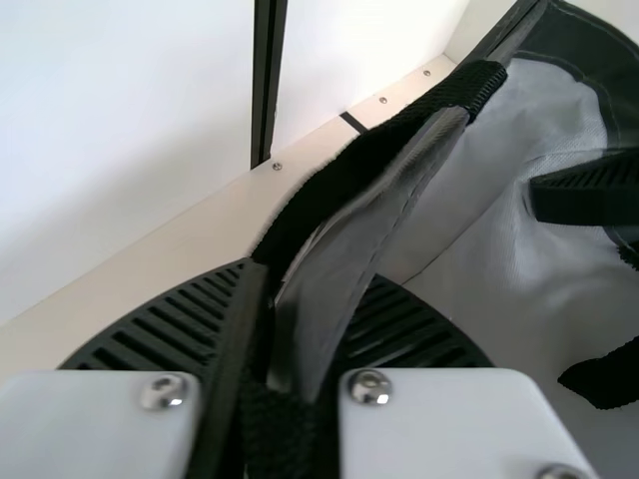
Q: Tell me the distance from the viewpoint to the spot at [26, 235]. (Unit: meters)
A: About 0.362 m from the camera.
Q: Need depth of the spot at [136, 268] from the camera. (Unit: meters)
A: Somewhere near 0.479 m.
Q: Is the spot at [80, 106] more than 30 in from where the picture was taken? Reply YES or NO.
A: NO
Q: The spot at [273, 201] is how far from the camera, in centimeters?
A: Estimated at 56.0 cm.
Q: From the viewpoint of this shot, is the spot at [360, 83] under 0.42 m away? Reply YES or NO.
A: NO
